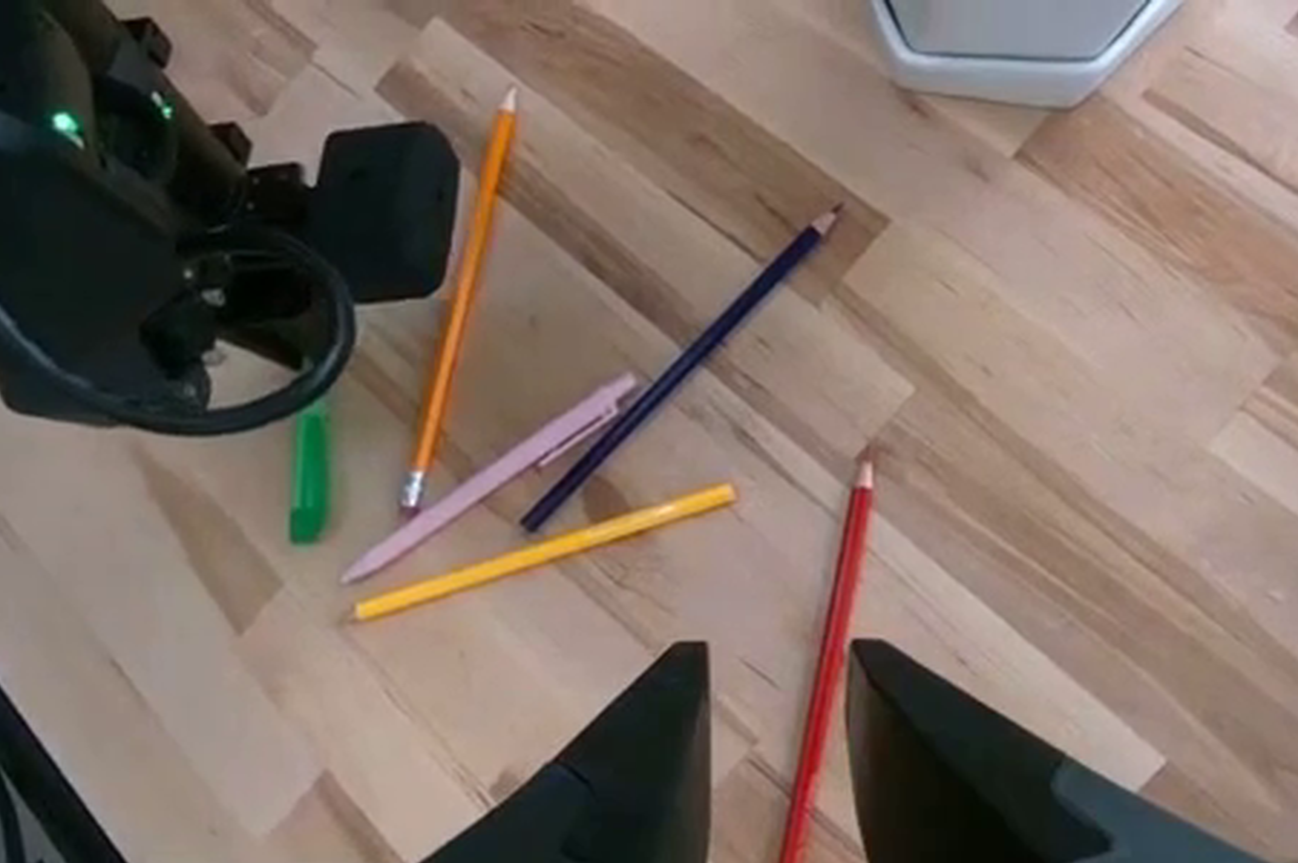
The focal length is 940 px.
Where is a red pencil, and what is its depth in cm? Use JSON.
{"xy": [850, 556], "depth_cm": 33.3}
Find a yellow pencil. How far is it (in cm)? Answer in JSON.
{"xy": [692, 504], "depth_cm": 34.9}
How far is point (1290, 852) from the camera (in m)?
0.29
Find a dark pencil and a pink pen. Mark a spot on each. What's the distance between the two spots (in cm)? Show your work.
Dark pencil: at (813, 234), depth: about 35.4 cm
Pink pen: at (556, 435), depth: about 36.8 cm
Offset across the image: about 12.5 cm
Depth offset = 36.8 - 35.4 = 1.4 cm
Total distance = sqrt(offset across the image^2 + depth offset^2) = sqrt(12.5^2 + 1.4^2) = 12.6 cm
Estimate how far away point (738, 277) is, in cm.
36.1
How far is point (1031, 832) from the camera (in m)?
0.06
